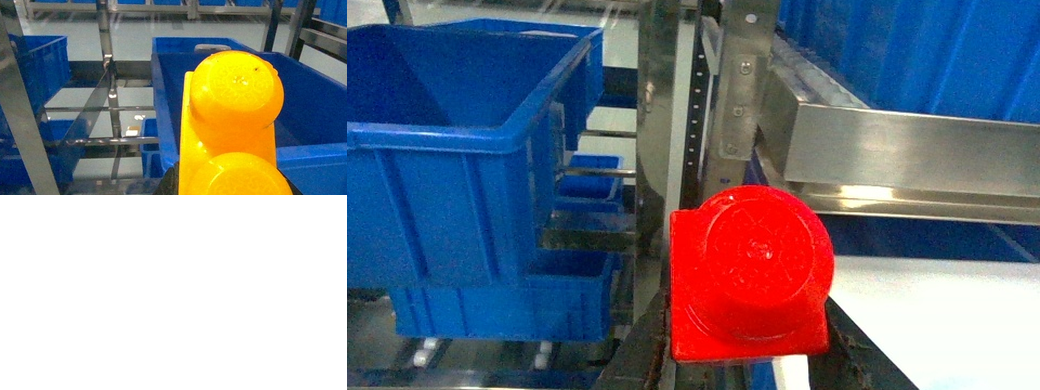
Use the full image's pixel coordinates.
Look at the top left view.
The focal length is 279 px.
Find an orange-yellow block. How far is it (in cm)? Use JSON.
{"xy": [234, 171], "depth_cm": 6.5}
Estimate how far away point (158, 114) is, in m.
0.378
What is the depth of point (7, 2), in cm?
30.2
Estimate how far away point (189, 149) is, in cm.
7.6
